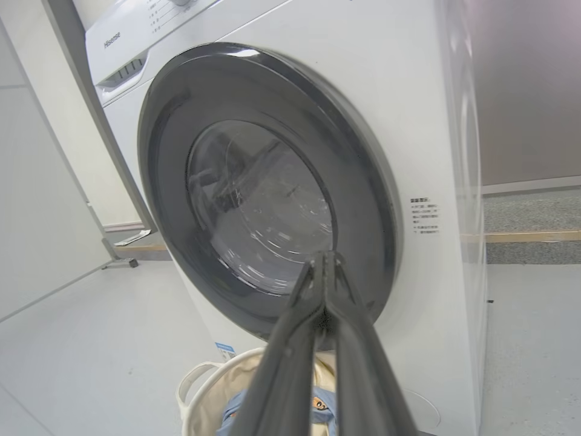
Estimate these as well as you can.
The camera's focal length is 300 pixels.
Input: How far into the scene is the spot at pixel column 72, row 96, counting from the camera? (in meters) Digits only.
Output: 2.10
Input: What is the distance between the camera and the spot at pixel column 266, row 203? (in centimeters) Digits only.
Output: 53
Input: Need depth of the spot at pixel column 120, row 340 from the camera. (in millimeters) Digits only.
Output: 1284
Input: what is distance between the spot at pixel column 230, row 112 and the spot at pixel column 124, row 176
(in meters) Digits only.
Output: 2.08
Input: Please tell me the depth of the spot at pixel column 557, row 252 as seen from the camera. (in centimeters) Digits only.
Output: 83
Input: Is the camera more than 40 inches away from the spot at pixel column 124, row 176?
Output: Yes
